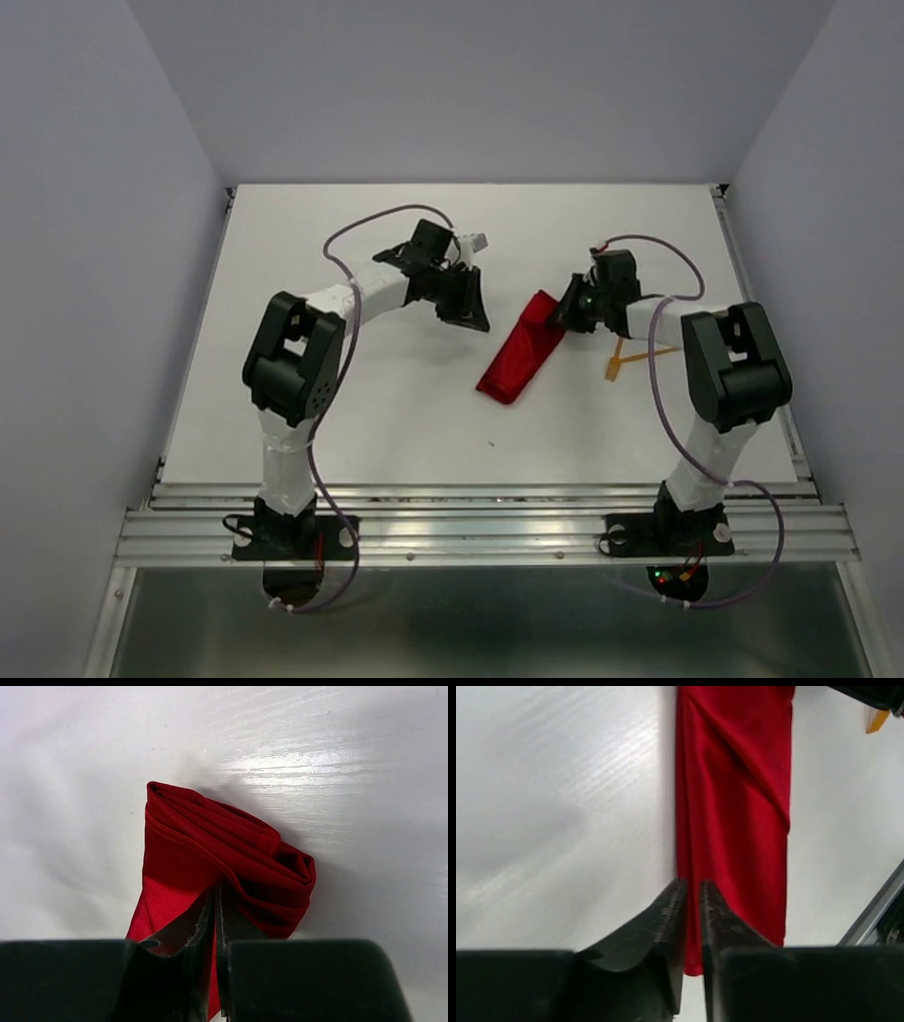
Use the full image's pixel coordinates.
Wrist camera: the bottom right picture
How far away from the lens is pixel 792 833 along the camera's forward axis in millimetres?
283

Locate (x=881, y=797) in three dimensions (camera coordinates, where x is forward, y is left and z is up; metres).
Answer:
(0.348, -0.202, 0.057)

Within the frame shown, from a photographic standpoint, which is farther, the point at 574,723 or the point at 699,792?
the point at 699,792

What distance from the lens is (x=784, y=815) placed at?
235 millimetres

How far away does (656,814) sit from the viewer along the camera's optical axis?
20.6cm

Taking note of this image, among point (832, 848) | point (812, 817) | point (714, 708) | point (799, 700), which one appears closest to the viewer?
point (714, 708)

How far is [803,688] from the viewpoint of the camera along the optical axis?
0.240 meters

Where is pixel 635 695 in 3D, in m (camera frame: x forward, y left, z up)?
(0.177, 0.022, 0.078)

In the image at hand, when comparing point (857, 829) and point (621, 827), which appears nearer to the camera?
point (621, 827)

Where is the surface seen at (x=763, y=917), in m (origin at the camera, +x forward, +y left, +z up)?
(0.253, -0.059, -0.044)

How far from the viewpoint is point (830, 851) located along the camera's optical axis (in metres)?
0.325

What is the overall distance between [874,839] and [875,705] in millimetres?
229

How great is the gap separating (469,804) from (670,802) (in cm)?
9.8

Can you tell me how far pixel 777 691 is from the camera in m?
0.211

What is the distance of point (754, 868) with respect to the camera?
0.771 ft

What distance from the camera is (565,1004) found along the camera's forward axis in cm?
4.2

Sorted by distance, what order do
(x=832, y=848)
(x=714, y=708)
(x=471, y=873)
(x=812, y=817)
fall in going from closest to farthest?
(x=471, y=873), (x=714, y=708), (x=812, y=817), (x=832, y=848)

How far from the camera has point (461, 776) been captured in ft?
0.488

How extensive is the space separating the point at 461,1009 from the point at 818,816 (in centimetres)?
30.0

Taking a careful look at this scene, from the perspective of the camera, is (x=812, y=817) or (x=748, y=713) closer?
(x=748, y=713)

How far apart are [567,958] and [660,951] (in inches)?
1.88

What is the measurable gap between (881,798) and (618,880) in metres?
0.286

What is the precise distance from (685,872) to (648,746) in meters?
0.078
